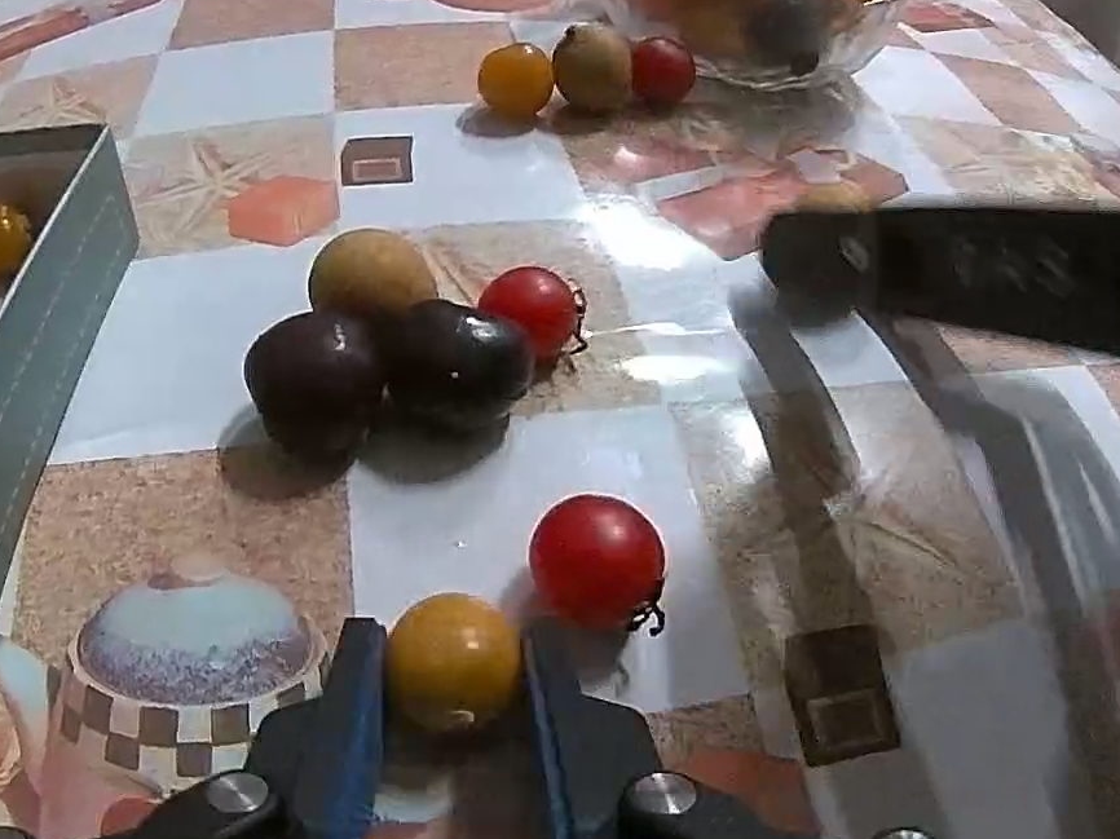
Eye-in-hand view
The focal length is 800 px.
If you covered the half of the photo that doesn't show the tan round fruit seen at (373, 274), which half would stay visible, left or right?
Left.

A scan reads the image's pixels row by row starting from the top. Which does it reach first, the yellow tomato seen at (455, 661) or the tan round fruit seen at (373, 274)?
The tan round fruit.

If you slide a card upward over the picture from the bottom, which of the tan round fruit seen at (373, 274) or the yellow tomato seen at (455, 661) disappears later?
The tan round fruit.

